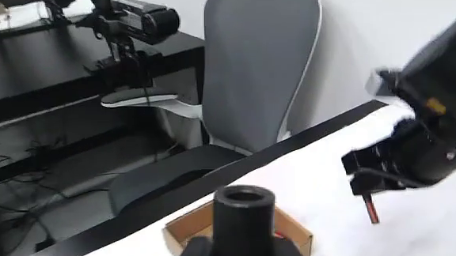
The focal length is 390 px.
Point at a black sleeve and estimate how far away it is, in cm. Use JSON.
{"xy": [243, 246], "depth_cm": 10.6}
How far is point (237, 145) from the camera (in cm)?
127.1
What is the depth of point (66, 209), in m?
1.794
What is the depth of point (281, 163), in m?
0.755
